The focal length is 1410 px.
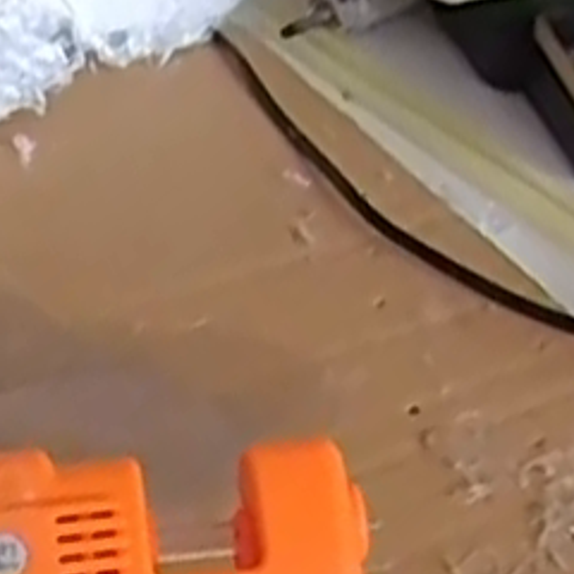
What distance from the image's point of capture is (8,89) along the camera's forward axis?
0.484 metres

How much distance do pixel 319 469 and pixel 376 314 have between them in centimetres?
19.5

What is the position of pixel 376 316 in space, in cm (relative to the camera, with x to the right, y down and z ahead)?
(2.8, 0.9, 44.3)

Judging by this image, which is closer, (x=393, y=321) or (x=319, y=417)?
(x=319, y=417)

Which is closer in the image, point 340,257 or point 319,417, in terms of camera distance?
point 319,417

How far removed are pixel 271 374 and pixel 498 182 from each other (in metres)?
0.151

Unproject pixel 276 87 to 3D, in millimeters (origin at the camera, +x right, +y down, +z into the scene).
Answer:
(-4, -78, 553)

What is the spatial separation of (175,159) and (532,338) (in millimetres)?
148

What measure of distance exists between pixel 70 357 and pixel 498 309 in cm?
13.6

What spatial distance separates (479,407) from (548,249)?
10.1 cm

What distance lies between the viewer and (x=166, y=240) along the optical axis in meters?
0.462

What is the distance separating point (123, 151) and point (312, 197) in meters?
0.071

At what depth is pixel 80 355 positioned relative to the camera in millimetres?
406

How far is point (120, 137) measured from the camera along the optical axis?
1.676 feet

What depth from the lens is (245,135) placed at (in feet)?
1.711

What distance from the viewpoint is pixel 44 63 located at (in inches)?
19.45

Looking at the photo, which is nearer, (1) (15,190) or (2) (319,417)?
(2) (319,417)

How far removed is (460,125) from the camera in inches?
21.92

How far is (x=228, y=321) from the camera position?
0.426 meters

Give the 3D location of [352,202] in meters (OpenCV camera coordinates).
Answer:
(0.023, -0.029, 0.489)

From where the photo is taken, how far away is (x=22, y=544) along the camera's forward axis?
239 mm
